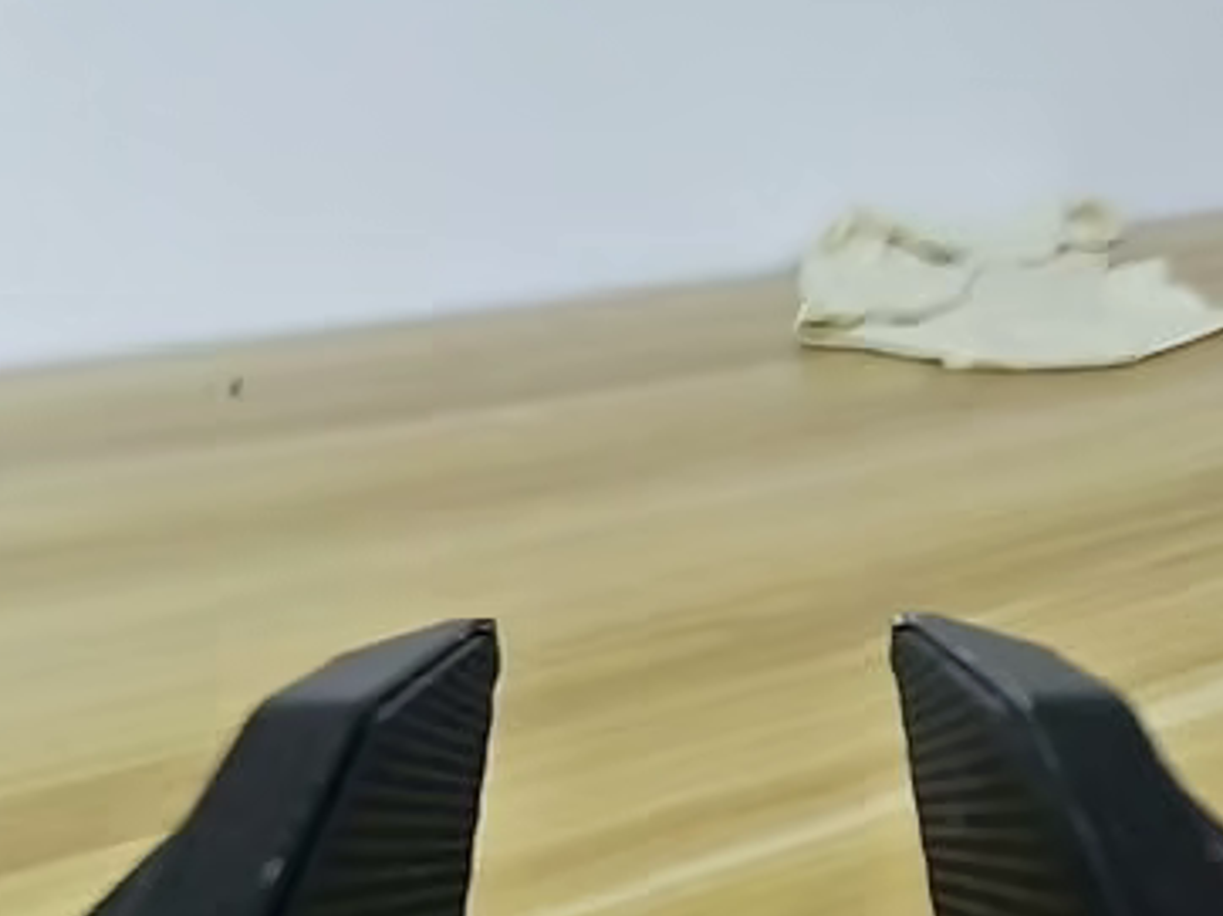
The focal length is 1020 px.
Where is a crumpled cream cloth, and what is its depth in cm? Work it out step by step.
Position in the image: (1001, 288)
Edges: (799, 285), (1190, 285)
Span in pixels = 1190 - 799 = 391 px
Actual span ≈ 22.8 cm
Depth = focal length * actual span / span in pixels = 1020 * 22.8 / 391 = 59.5 cm
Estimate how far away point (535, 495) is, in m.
0.388
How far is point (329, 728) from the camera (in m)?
0.071
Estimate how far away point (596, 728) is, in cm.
25.7
